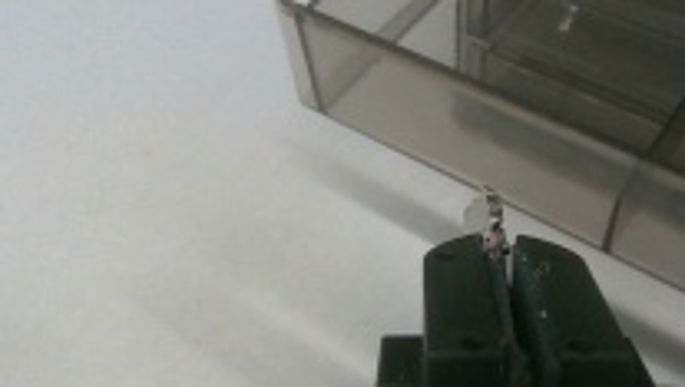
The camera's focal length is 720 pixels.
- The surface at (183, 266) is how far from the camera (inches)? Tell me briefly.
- That's 9.1 inches.
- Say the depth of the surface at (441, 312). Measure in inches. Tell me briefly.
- About 3.4 inches from the camera.
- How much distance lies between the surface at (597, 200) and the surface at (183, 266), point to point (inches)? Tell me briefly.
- I get 5.6 inches.
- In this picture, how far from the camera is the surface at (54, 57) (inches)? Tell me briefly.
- I'd say 12.2 inches.
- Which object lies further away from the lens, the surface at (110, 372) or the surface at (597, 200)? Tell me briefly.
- I think the surface at (110, 372).
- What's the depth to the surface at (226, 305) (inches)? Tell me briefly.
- The camera is 8.6 inches from the surface at (226, 305).
